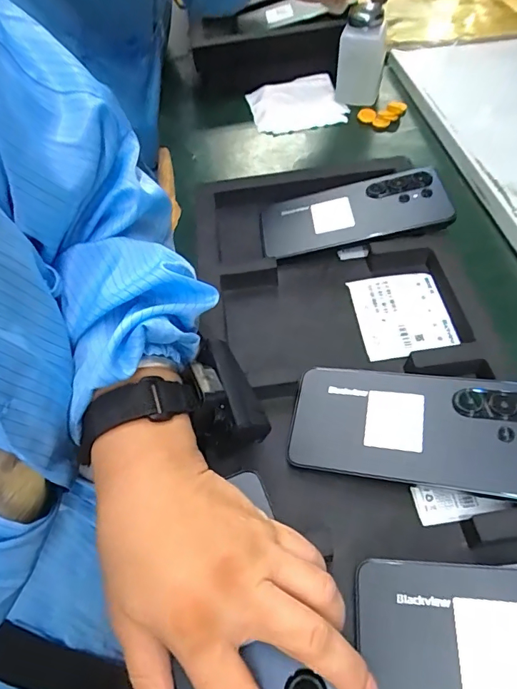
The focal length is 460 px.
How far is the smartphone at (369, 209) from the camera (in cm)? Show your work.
Edge pixels: (261, 236), (447, 193)
Physical size across the line of sight ≈ 17.5 cm
Apparent size = √((447 − 261)² + (236 − 193)²) = 191 px
Depth = focal length × physical size ÷ apparent size = 460 × 17.5 ÷ 191 = 42.1 cm
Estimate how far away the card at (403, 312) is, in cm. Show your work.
Edge pixels: (358, 327), (445, 305)
Physical size across the line of sight ≈ 7.4 cm
Apparent size = √((445 − 358)² + (327 − 305)²) = 90 px
Depth = focal length × physical size ÷ apparent size = 460 × 7.4 ÷ 90 = 37.8 cm
